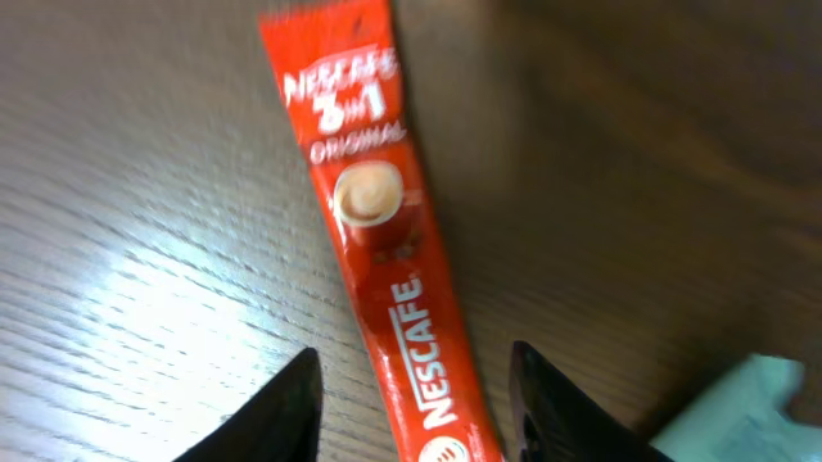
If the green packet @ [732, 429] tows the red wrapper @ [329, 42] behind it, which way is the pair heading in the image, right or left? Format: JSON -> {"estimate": "right"}
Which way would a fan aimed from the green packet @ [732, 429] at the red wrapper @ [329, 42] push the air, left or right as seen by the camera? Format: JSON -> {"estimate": "left"}
